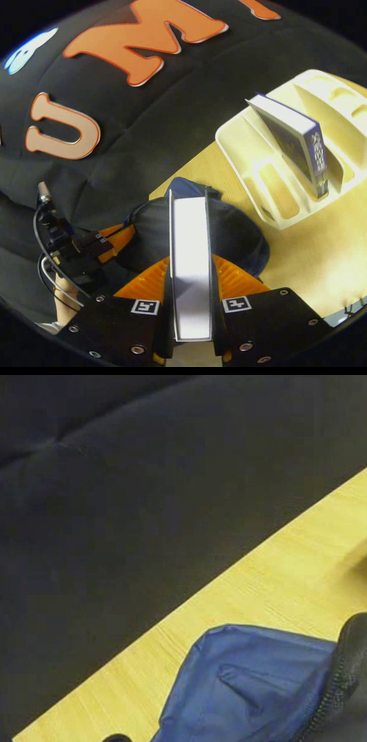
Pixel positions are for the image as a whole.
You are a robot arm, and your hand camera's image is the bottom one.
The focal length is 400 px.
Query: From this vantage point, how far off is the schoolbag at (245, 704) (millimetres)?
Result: Roughly 315 millimetres from the viewpoint.
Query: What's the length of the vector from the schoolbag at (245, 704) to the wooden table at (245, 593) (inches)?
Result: Around 10.4 inches, point to point.
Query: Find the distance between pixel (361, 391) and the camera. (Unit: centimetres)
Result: The camera is 54.7 centimetres from pixel (361, 391).
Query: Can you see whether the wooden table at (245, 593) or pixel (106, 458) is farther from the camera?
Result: The wooden table at (245, 593) is deeper.
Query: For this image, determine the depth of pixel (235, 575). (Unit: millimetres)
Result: About 599 millimetres from the camera.
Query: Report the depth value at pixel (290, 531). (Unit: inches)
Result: About 24.7 inches.
